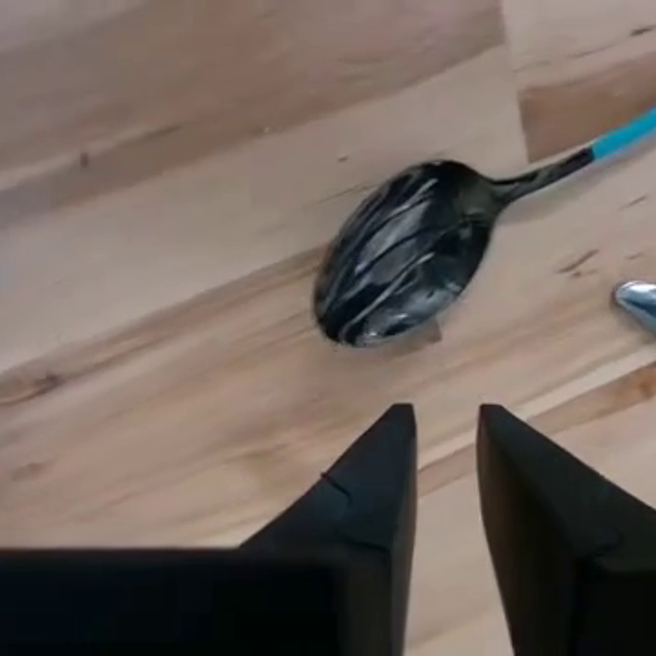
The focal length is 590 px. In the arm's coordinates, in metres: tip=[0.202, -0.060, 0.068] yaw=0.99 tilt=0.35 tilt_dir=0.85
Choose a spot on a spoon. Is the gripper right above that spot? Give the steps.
Spoon: pixel (416, 265)
Going straight down, the gripper lands at: (378, 345)
Offset right in the picture ≈ 0.011 m
Offset up in the picture ≈ 0.019 m
Picture right, in the arm's axes = (cos(yaw), sin(yaw)) = (cos(0.99), sin(0.99)) = (0.549, 0.836)
Picture up, in the arm's axes = (-sin(yaw), cos(yaw)) = (-0.836, 0.549)
Move = offset right · picture right + offset up · picture up = 0.011 · (0.549, 0.836) + 0.019 · (-0.836, 0.549) = (-0.010, 0.020) m
New position = tip + move = (0.202, -0.060) + (-0.010, 0.020) = (0.192, -0.040) m
Length of the move = √((-0.010)² + 0.020²) = 0.022 m
Lined up (within 0.02 m)? 0.022 ≥ 0.02, so no
